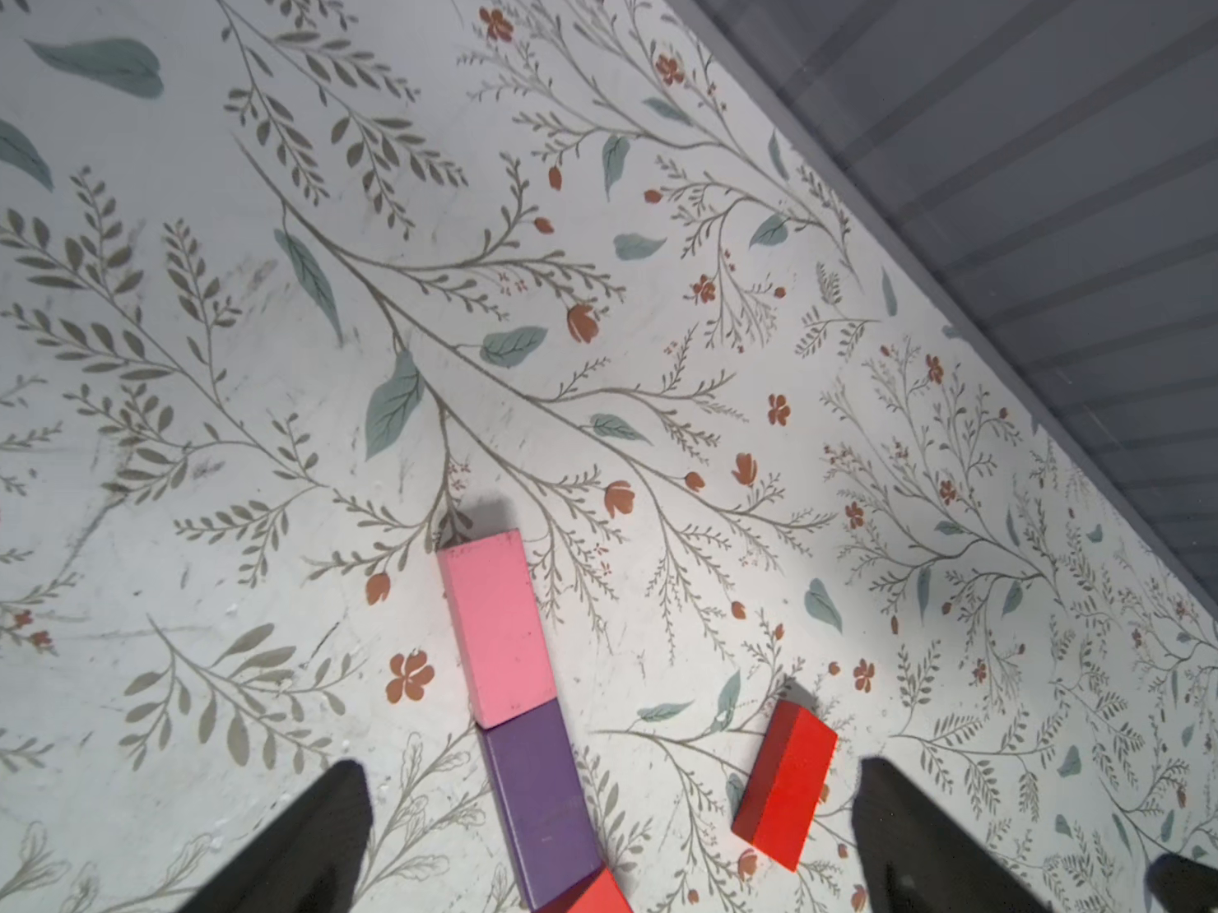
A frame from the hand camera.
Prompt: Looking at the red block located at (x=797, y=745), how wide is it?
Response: Best guess: 3.3 centimeters.

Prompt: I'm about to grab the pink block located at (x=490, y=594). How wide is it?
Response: The pink block located at (x=490, y=594): about 3.0 centimeters.

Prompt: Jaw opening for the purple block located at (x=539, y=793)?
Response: Roughly 3.0 centimeters.

